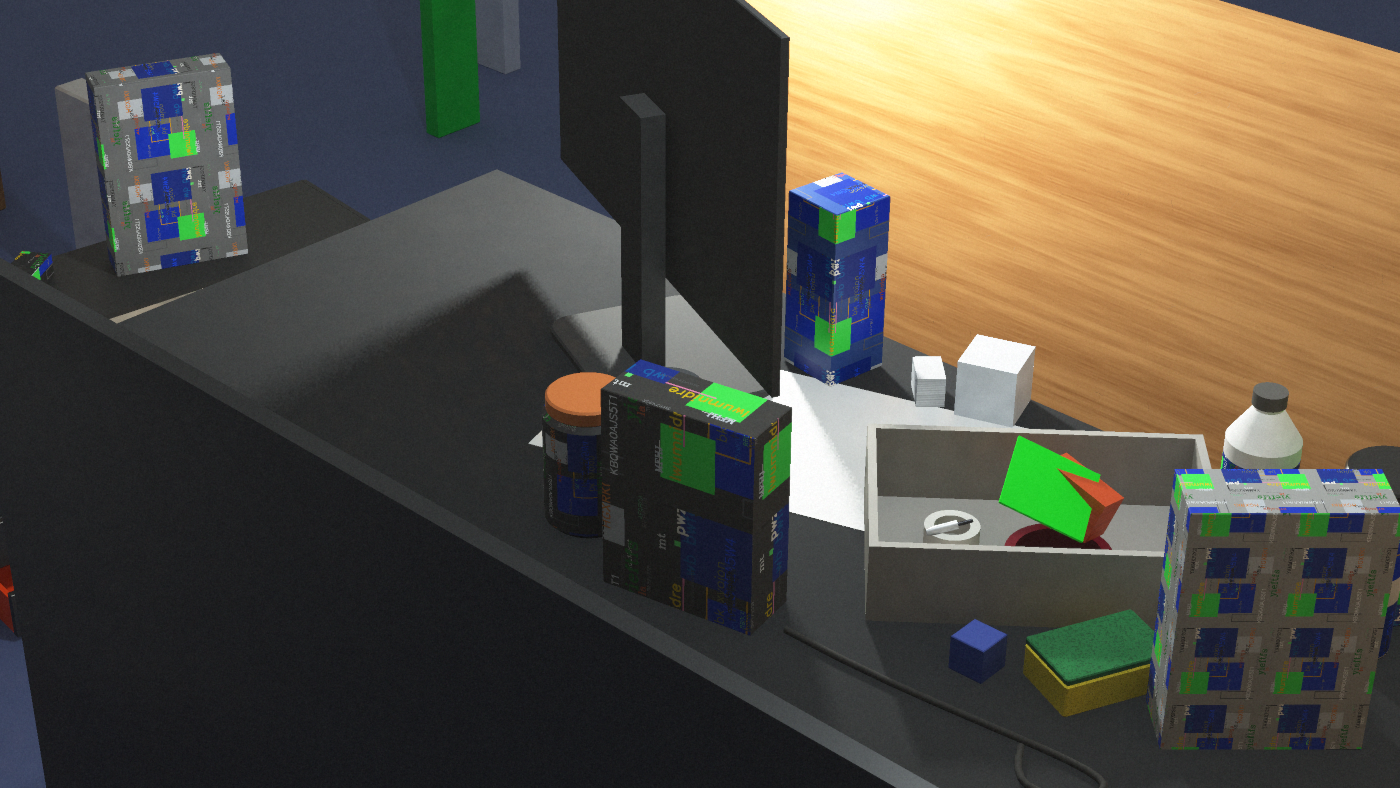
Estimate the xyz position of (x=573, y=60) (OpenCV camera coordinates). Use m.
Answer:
(-0.130, -0.344, 2.479)

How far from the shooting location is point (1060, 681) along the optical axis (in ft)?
6.26

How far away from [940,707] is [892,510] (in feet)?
0.95

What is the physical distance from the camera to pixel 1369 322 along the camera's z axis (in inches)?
97.51

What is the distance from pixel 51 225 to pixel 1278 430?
10.426 feet

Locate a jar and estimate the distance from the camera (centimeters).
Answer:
(573, 454), 208.8 centimeters

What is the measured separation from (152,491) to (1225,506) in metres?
1.00

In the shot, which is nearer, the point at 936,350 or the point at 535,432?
the point at 535,432

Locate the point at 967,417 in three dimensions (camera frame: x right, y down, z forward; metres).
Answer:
(0.258, 0.023, 2.323)

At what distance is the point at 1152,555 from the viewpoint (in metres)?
1.98

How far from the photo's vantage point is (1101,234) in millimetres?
2680

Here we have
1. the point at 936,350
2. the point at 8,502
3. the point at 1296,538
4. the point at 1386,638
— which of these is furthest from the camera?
the point at 936,350

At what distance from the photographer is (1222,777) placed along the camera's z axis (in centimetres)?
185.4

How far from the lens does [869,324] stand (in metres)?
2.37

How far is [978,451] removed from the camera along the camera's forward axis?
2.17m

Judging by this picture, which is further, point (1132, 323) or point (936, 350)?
point (936, 350)

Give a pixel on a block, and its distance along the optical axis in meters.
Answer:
(994, 380), 2.292 meters

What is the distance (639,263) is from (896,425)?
1.066ft

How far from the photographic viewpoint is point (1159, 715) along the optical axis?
1.88m
